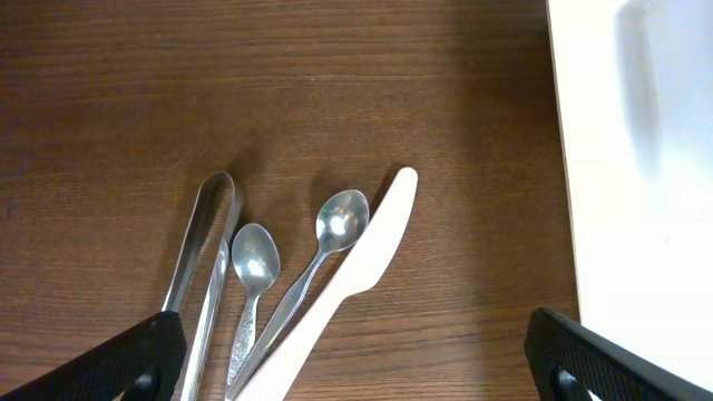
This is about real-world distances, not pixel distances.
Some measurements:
what is distance between the spot at pixel (686, 185) and the spot at pixel (626, 131) Answer: 0.045 meters
what is distance between the spot at pixel (103, 49) and the spot at pixel (537, 50) Answer: 0.270 meters
what is distance between the spot at pixel (501, 49) and the spot at pixel (168, 154) Answer: 0.212 meters
Is the spot at pixel (626, 131) out past 0.1 meters from the camera? Return a boolean. Answer: true
Where along the depth axis is the spot at pixel (103, 49), counting from the camera? Answer: 0.225 meters
Distance of the spot at pixel (686, 185) from the lens? Answer: 0.207 meters
